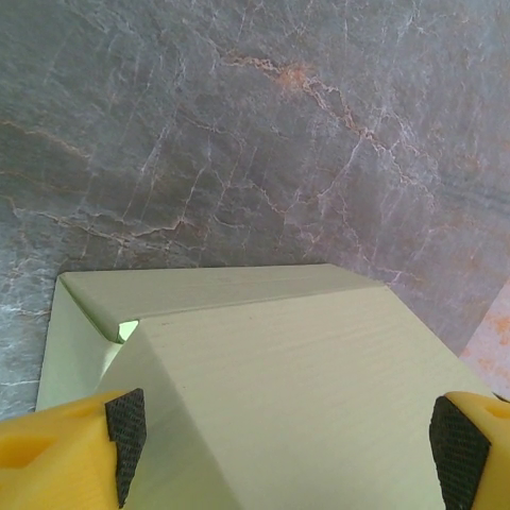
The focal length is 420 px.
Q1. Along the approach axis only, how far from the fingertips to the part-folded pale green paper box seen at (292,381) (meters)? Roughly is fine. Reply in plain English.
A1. The along-axis distance from the fingertips to the part-folded pale green paper box works out to 0.02 metres.

